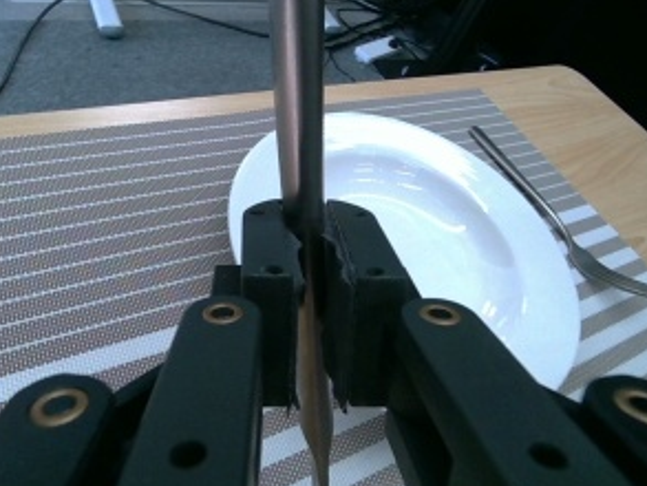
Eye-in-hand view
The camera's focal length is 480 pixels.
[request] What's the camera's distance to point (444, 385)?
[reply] 6.2 centimetres
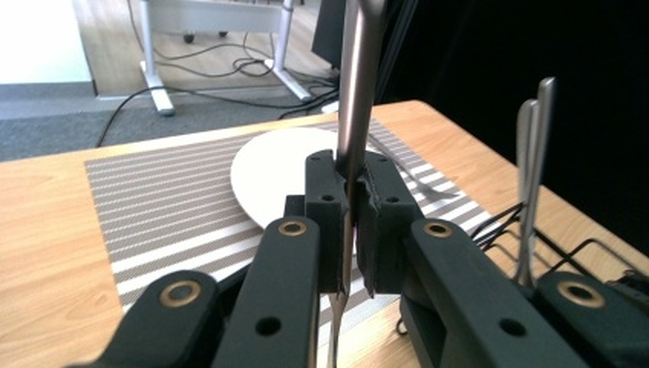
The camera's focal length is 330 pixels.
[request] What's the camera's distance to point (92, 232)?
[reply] 30.7 centimetres
